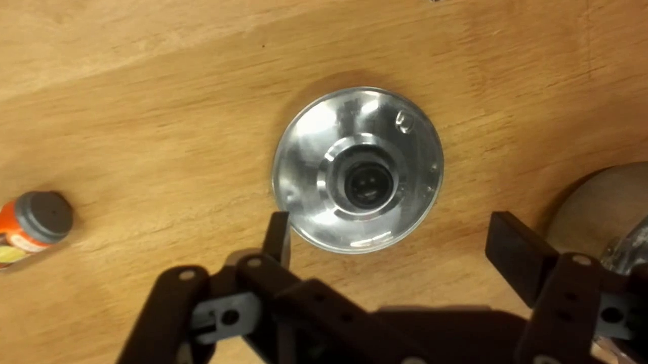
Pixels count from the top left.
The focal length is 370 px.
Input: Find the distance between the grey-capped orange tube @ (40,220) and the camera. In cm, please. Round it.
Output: Roughly 18 cm
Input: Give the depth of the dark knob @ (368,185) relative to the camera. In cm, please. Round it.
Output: Roughly 19 cm
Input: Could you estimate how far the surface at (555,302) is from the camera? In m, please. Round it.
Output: Roughly 0.09 m
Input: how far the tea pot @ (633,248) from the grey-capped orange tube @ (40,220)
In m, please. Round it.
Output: Roughly 0.29 m
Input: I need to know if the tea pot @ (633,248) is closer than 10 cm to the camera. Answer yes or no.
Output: No
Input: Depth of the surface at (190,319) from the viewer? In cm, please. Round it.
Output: Roughly 9 cm
